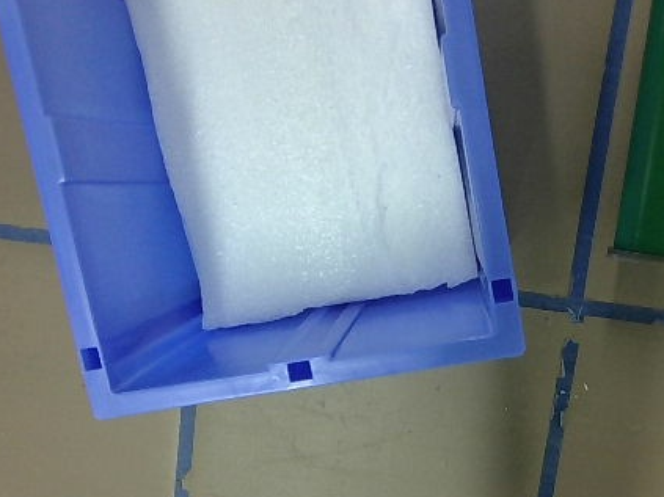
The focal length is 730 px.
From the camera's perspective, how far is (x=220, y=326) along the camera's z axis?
0.44 meters

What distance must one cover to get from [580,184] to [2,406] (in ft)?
1.34

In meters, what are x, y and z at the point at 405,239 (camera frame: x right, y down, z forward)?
(0.043, -0.005, 0.421)

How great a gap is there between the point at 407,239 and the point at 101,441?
25.4cm

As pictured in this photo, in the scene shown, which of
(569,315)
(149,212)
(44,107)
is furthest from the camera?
(569,315)

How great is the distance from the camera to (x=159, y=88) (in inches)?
17.00

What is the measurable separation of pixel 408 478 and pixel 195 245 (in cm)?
20.4

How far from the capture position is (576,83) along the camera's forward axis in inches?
16.80

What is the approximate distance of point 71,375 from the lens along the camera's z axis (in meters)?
0.50

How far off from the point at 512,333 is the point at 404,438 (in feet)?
0.59

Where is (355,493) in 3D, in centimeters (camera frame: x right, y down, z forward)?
(1.5, 16.3, 47.5)

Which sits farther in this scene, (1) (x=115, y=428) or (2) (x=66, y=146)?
(1) (x=115, y=428)

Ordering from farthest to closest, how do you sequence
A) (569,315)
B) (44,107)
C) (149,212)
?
(569,315)
(149,212)
(44,107)

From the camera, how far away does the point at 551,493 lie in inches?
17.88

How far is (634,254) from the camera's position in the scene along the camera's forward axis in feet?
1.19

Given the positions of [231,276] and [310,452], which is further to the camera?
[310,452]

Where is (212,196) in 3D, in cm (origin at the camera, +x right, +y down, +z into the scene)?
(-6.8, -3.0, 43.1)

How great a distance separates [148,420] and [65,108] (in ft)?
0.75

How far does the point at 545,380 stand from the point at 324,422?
146mm

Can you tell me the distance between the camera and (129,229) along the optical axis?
1.279ft

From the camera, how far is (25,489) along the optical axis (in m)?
0.51

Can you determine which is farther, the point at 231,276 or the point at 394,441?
the point at 394,441

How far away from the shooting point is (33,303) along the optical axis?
0.50 metres
